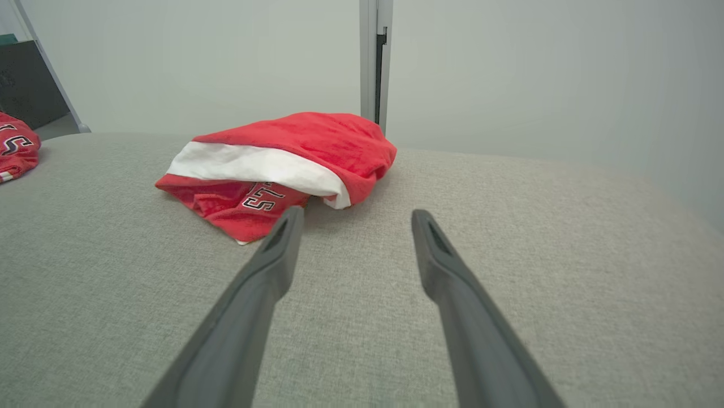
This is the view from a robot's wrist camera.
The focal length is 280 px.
> From this vantage point, how far off is the spot at <641, 287> (cm)?
about 19.9 cm
> So how far away from us is the spot at <183, 192> in this picture (cm)?
about 27.5 cm
> Range to the spot at <78, 290> (cm)?
about 19.9 cm
> In this picture, how far from the camera is the spot at <553, 172> (cm)?
about 35.3 cm
